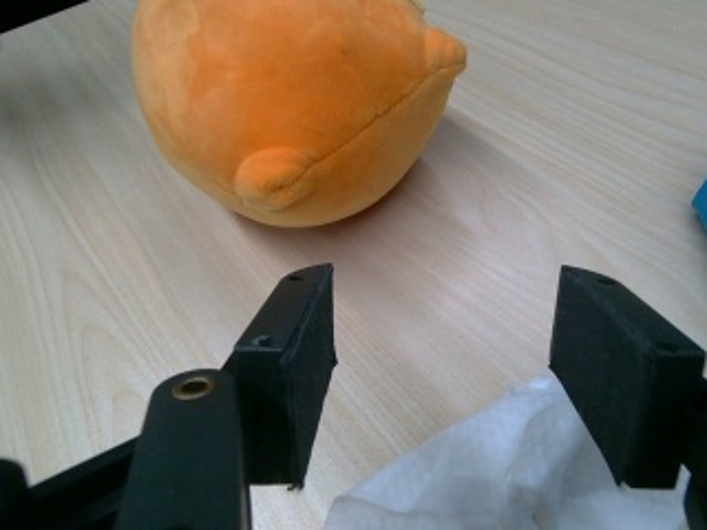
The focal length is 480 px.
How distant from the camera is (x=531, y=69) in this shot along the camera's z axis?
290 millimetres

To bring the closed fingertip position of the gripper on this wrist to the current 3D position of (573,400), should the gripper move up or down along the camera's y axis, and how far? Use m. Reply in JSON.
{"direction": "down", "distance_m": 0.024}

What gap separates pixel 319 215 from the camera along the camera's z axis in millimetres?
197

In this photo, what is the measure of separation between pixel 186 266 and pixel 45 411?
8.1 cm

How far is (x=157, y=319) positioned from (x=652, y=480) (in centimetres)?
20.0

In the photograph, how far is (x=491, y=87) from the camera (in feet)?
0.934

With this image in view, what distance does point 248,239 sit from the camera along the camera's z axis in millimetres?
241

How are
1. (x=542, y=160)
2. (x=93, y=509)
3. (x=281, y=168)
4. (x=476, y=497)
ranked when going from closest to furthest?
1. (x=93, y=509)
2. (x=476, y=497)
3. (x=281, y=168)
4. (x=542, y=160)

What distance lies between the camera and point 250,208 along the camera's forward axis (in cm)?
19.3

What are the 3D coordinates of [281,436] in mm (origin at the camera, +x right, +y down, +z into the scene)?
(-11, 26, 75)

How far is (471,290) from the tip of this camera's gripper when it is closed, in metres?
0.091

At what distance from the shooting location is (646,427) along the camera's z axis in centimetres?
6.8

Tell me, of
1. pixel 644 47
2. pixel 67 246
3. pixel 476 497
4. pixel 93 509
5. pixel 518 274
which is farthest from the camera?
pixel 644 47

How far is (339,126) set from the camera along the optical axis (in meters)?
0.175

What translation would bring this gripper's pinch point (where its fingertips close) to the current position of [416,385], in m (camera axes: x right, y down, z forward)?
(0.004, 0.038, 0.065)

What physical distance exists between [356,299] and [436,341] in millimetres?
40

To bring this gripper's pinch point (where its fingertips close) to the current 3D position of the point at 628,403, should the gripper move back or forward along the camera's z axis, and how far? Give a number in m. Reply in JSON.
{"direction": "back", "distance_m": 0.041}

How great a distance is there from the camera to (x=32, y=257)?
263 mm

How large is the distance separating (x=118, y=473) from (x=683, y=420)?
0.266 ft

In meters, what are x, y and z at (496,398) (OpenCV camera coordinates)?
(0.051, 0.048, 0.167)

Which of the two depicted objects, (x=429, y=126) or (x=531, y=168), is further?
(x=531, y=168)

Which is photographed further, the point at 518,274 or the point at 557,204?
the point at 557,204

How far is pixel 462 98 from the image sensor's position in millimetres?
283

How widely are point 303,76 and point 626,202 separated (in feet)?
0.502

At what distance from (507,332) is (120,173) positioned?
242mm

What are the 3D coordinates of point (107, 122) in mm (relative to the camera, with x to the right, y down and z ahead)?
(-165, -96, 339)

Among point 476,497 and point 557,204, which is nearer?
point 476,497
